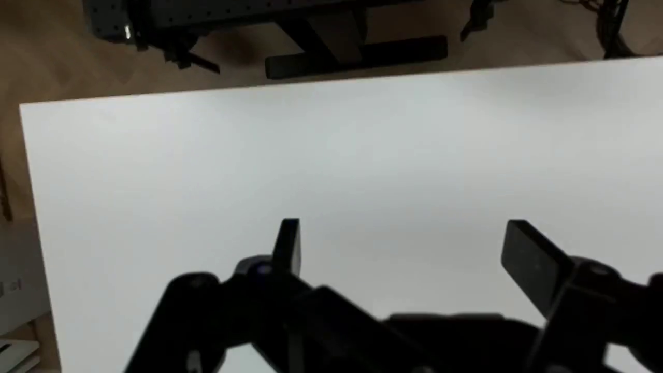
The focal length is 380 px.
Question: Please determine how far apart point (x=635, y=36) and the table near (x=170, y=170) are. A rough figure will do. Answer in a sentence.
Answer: The distance is about 53 inches.

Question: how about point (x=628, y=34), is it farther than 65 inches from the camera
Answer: Nope

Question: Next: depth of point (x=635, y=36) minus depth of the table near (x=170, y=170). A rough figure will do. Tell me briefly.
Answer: Something like 20 inches.

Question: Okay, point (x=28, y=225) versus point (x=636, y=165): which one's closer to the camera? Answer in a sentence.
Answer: It looks like point (x=636, y=165) is nearer.

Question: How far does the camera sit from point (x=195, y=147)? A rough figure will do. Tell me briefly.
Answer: Somewhere near 24 inches.

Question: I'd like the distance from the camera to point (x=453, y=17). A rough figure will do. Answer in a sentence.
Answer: That's 47 inches.

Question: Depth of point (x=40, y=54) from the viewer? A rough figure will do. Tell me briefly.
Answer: Maybe 59 inches.

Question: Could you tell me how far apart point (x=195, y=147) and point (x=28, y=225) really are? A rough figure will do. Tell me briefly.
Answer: About 50 inches.

